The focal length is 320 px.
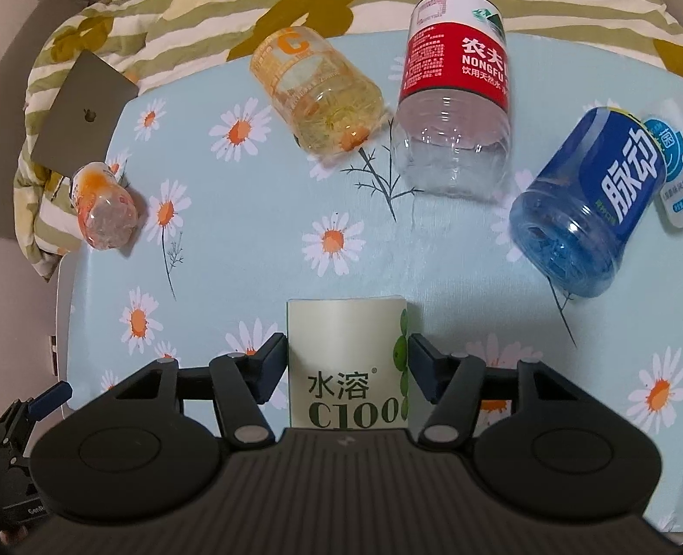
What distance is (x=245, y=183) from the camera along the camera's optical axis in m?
0.224

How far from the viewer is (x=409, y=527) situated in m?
0.036

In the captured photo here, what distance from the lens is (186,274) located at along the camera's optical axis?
235 mm

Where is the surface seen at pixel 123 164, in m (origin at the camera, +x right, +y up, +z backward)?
(-0.241, 0.121, -0.280)

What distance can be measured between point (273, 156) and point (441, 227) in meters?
0.128

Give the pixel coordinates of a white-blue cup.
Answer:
(671, 171)

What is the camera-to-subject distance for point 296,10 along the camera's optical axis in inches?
17.79

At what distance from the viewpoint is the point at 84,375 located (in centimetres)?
25.9

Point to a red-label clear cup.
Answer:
(455, 109)

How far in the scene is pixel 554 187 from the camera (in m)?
0.116

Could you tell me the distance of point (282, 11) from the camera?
469 millimetres

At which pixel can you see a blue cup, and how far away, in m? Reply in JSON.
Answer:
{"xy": [587, 206], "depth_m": 0.104}

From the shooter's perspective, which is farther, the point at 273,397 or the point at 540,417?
the point at 273,397

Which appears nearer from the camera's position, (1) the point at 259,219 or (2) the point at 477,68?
(2) the point at 477,68

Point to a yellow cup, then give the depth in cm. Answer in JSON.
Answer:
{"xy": [318, 101], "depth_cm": 15.5}

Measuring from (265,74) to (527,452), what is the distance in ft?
0.707

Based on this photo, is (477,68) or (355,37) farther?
(355,37)

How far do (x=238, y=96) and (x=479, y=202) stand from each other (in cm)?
21.2

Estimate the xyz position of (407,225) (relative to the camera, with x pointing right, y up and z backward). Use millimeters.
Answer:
(39, 31, -187)

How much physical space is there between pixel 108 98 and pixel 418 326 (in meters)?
0.794

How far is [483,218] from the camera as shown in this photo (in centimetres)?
17.3
